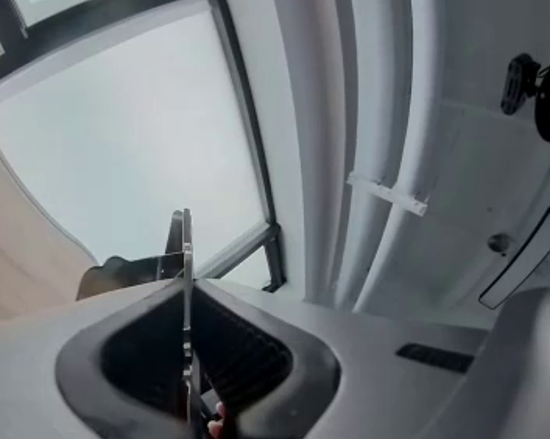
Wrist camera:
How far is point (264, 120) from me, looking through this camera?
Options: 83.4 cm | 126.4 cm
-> 126.4 cm
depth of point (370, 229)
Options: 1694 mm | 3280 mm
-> 1694 mm
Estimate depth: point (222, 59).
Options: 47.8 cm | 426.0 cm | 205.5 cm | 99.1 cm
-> 99.1 cm
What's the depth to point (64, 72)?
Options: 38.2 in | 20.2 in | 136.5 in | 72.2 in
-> 20.2 in
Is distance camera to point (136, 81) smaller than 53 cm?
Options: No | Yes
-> No
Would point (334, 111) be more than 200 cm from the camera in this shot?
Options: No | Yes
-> No
